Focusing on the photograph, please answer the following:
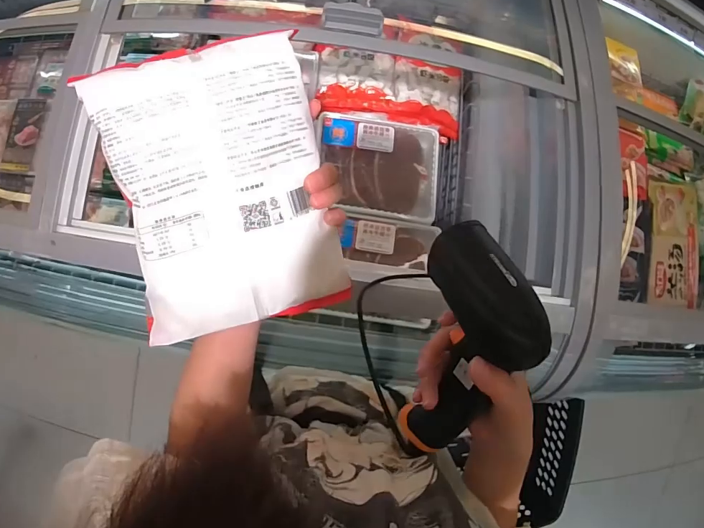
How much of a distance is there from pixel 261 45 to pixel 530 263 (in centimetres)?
49.9

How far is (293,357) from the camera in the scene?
591mm

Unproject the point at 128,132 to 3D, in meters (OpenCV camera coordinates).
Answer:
(-0.138, -0.084, 0.243)

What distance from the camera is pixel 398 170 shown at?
77.8cm

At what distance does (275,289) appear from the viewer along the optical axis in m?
0.317

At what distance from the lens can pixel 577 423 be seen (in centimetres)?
94.5

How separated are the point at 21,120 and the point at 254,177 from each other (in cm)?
76.9

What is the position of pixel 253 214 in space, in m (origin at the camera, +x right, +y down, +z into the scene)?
(-0.066, -0.034, 0.292)

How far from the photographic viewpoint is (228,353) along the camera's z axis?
0.365 m

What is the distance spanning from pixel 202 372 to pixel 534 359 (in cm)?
26.5

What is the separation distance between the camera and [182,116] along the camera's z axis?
0.252 m

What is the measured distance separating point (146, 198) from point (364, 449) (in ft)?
0.856

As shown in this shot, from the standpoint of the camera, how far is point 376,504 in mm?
253

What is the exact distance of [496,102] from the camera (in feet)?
2.489

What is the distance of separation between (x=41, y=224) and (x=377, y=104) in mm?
675

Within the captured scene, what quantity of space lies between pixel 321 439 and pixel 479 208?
22.80 inches

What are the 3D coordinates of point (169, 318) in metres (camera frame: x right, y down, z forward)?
(-0.133, 0.041, 0.303)

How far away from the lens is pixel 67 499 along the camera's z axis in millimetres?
238
